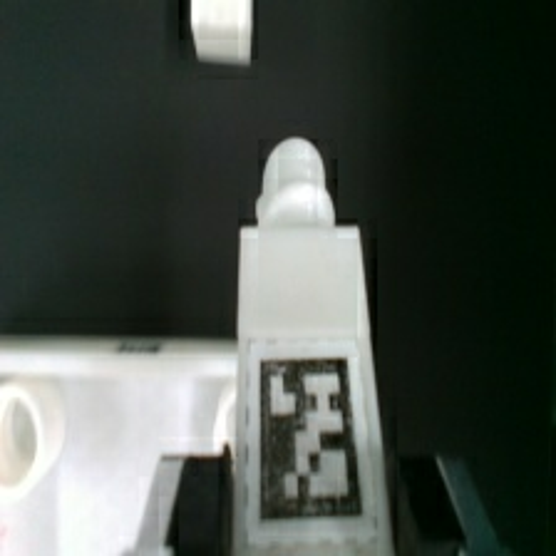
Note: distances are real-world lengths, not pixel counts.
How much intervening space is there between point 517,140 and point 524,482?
122 millimetres

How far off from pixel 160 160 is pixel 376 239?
0.425 feet

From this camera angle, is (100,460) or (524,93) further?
(524,93)

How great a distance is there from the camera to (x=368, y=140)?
0.24 m

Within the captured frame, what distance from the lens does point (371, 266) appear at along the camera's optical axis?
0.24 meters

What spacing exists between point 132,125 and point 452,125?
191 millimetres

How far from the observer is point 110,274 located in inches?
8.69

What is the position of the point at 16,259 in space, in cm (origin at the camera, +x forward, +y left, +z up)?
(21.5, 14.6, 0.4)

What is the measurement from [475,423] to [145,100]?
22.6 centimetres

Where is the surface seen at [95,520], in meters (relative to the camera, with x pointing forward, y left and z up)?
(0.218, 0.103, -0.077)

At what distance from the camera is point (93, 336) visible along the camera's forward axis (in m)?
0.22

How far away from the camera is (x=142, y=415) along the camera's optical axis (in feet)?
0.72

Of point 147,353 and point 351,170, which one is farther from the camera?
point 351,170

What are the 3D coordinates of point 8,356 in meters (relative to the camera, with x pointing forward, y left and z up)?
(0.208, 0.145, -0.025)

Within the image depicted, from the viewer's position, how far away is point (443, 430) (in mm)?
243

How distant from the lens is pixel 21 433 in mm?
214

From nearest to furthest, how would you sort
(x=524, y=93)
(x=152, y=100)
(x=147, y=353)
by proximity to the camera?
(x=147, y=353), (x=152, y=100), (x=524, y=93)

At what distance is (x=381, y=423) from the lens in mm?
238

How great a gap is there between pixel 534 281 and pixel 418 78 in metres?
0.10

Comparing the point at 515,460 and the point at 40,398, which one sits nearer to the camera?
the point at 40,398

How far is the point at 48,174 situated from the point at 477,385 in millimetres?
262

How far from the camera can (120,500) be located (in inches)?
8.66

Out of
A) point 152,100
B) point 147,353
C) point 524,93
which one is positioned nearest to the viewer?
point 147,353
